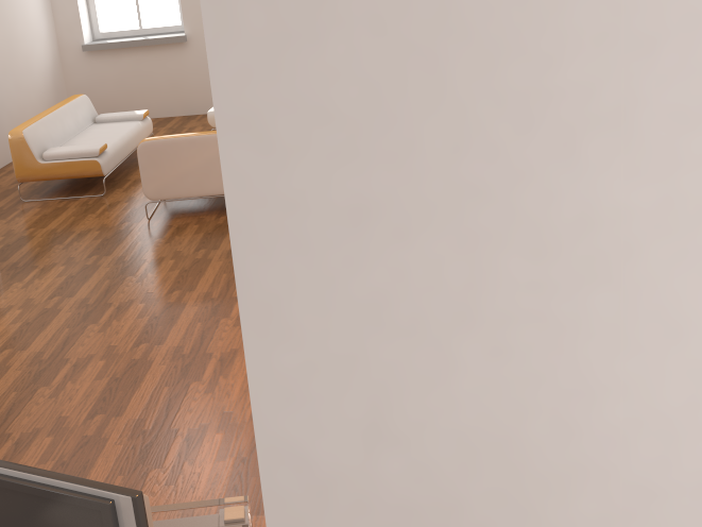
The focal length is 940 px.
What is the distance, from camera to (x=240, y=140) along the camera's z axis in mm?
901

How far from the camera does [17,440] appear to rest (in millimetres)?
4211

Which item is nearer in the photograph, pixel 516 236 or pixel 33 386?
pixel 516 236

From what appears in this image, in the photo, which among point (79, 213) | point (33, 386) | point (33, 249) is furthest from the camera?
point (79, 213)

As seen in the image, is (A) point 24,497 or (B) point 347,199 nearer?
(B) point 347,199

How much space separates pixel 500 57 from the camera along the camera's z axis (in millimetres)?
862

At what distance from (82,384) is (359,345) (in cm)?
403

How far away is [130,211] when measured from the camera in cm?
775

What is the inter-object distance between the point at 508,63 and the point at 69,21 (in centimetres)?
1164

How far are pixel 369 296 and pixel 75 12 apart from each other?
37.9ft

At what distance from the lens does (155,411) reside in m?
4.39

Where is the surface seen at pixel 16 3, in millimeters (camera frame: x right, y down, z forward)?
(-3809, -2962, 10448)

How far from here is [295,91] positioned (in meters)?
0.88

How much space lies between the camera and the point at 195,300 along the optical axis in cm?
571

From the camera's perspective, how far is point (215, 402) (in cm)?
444

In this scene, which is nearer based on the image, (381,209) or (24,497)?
(381,209)

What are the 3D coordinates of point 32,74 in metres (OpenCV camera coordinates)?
(-3.74, -2.22, 10.79)

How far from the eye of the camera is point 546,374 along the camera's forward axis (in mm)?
965

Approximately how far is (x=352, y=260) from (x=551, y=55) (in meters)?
0.27

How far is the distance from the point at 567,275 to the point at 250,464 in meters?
3.14

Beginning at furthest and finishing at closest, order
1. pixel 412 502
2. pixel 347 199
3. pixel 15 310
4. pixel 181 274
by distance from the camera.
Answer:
pixel 181 274, pixel 15 310, pixel 412 502, pixel 347 199

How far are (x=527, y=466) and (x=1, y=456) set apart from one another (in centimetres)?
360

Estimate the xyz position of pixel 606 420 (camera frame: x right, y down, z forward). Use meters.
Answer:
(0.26, 0.16, 0.98)
